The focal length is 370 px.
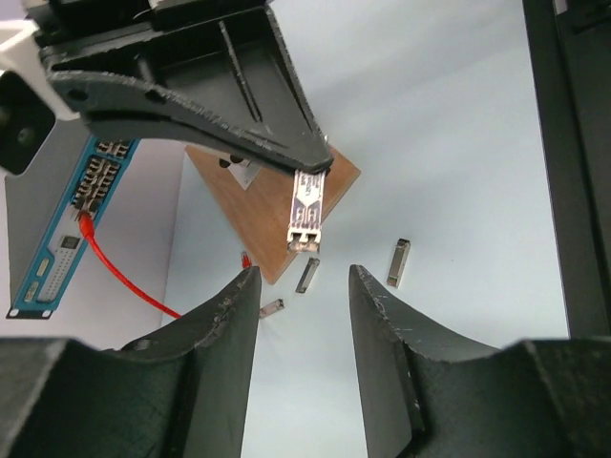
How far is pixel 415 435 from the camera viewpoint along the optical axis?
0.223 ft

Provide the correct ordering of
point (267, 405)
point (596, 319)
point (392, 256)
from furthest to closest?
point (267, 405) > point (392, 256) > point (596, 319)

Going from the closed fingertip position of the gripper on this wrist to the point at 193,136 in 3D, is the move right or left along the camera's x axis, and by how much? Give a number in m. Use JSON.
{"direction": "left", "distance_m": 0.055}

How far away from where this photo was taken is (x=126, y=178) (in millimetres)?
737

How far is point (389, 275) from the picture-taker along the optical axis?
0.46 m

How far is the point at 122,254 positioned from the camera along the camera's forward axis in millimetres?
721

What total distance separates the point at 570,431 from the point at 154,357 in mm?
59

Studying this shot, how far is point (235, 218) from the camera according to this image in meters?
0.67

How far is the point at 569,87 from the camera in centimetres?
38.4

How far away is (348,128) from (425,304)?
0.927 ft

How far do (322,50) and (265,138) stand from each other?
0.55 m

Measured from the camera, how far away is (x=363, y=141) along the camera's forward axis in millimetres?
537

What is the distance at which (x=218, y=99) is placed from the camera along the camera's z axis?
0.554 ft

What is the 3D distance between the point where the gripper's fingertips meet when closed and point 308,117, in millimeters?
70

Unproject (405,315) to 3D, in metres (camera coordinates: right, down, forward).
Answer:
(0.025, 0.021, 0.095)

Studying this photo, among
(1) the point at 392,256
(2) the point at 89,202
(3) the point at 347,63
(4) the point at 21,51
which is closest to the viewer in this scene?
(4) the point at 21,51

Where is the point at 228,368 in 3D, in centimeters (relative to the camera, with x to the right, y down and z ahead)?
(-2.0, 3.4, 9.3)

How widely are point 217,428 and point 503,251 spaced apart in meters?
0.38

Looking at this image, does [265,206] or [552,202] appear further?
[265,206]

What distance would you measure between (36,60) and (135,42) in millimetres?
49

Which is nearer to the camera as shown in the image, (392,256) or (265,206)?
(392,256)

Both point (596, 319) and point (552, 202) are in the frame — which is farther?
point (552, 202)

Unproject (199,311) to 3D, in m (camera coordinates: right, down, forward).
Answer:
(-0.029, 0.021, 0.099)

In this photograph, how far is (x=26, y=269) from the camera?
0.39 metres

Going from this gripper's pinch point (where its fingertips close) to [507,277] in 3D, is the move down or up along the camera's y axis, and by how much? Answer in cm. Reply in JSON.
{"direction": "down", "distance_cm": 2.9}

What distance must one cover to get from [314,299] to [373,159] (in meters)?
0.21

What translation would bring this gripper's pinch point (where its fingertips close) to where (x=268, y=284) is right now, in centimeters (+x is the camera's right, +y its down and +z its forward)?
(-6.2, 6.6, 44.1)
